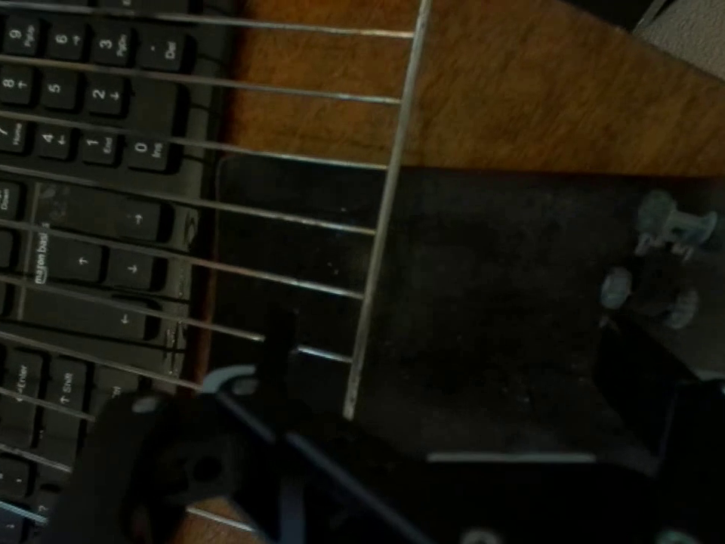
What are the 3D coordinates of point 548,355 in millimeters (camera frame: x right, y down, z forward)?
(62, 28, 187)

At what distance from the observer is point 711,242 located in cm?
16.7

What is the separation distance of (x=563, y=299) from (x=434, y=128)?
0.08m

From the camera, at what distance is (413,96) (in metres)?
0.21

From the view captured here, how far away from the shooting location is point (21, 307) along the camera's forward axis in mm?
215

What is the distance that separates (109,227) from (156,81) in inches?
2.29

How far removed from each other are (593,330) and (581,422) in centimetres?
3.1

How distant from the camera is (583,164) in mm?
197

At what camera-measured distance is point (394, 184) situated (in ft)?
0.65

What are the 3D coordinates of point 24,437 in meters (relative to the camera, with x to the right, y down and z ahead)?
(-0.134, 0.066, 0.214)

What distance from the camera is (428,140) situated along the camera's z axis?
0.681 feet

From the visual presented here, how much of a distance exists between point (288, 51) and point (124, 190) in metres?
0.08

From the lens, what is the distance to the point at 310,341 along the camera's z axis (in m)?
0.20

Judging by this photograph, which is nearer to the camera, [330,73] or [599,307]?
[599,307]

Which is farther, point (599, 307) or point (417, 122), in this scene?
point (417, 122)

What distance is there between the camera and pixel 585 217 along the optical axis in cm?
18.4

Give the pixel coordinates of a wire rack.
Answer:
[378, 230]
